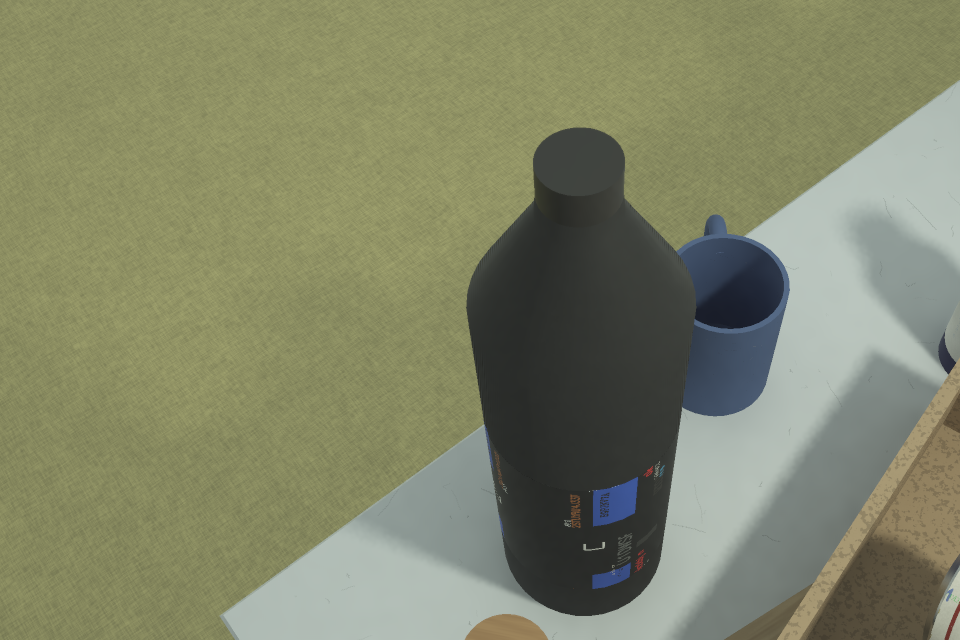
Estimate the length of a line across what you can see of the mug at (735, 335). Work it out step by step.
True span ≈ 10.6 cm
Edges: (731, 234), (738, 411)
Apparent span = √((738 − 731)² + (411 − 234)²) = 177 px
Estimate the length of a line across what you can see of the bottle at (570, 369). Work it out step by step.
True span ≈ 8.4 cm
Edges: (474, 356), (684, 386)
Apparent span = √((684 − 474)² + (386 − 356)²) = 212 px
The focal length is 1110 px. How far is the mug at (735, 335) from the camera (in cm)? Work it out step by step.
Distance from the camera = focal length × true span ÷ apparent span = 1110 × 10.6 ÷ 177 = 66.5 cm
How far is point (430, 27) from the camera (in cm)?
175.7
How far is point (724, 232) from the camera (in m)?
0.63
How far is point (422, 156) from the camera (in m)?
1.60
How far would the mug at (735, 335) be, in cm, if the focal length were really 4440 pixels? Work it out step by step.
Distance from the camera = focal length × true span ÷ apparent span = 4440 × 10.6 ÷ 177 = 265.9 cm
